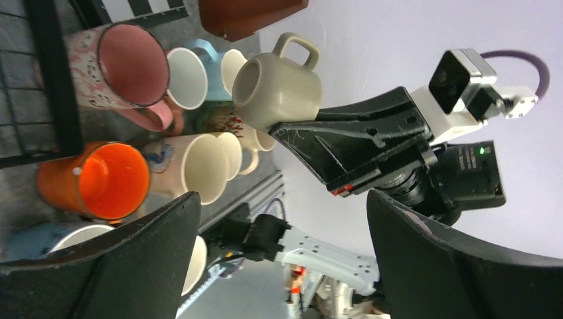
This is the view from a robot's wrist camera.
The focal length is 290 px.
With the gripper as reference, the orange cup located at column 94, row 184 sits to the left.
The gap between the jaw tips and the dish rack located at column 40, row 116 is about 31.5 centimetres.
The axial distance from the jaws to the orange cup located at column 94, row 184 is 13.2 centimetres.
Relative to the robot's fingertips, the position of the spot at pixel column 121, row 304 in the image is lower.
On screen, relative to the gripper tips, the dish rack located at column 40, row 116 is higher.
